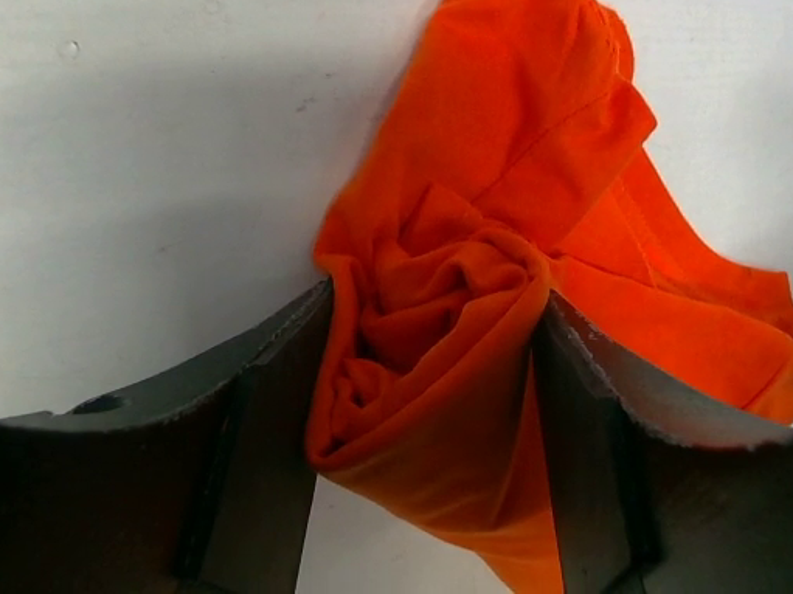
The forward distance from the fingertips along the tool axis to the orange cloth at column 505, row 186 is 41 millimetres.
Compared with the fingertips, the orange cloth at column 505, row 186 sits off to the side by 19 millimetres to the right.
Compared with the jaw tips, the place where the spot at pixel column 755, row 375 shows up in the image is lower.
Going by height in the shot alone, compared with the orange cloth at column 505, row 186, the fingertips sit lower.
